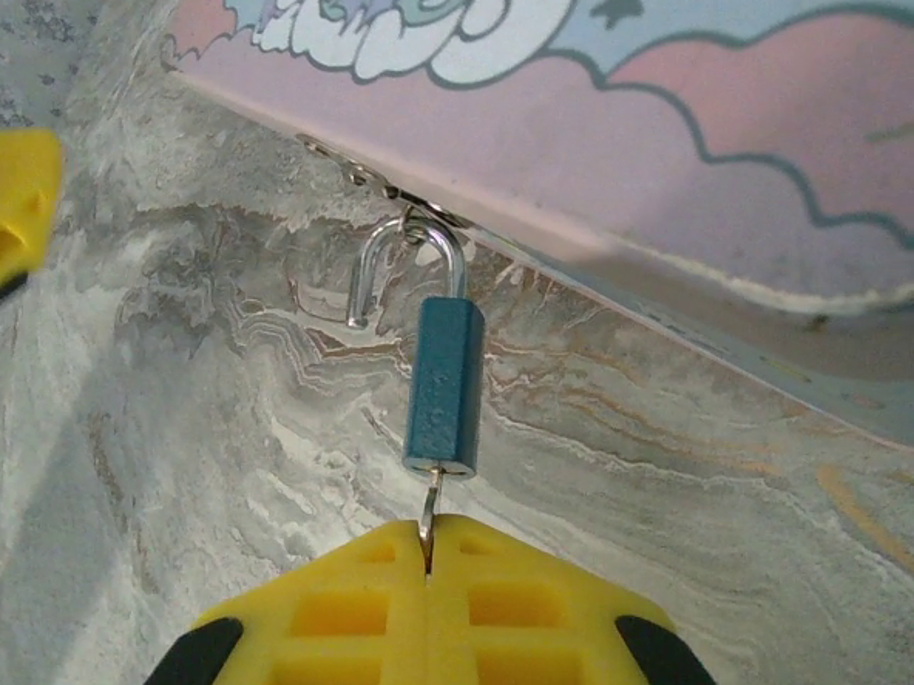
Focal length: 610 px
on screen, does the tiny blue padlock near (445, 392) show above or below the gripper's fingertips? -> The tiny blue padlock near (445, 392) appears above the gripper's fingertips in the picture.
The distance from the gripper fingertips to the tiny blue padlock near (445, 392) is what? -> That's about 2.7 centimeters.
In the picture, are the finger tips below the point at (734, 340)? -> Yes.
